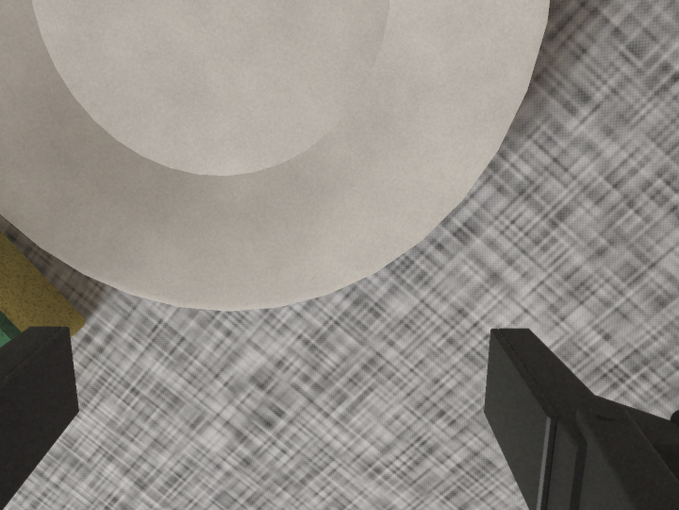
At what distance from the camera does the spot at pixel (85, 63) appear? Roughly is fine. 22cm
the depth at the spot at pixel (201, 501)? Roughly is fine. 28cm
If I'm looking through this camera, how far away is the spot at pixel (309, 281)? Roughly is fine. 22cm
